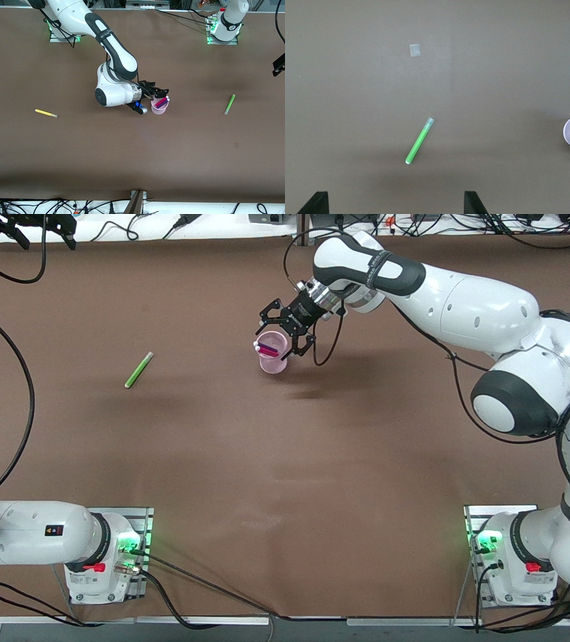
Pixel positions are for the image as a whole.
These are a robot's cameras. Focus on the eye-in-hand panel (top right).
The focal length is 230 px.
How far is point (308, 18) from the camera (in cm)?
57.7
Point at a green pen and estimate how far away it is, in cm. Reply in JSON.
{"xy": [420, 141], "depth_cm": 57.9}
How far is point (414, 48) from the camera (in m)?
0.573
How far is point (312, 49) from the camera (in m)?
0.582
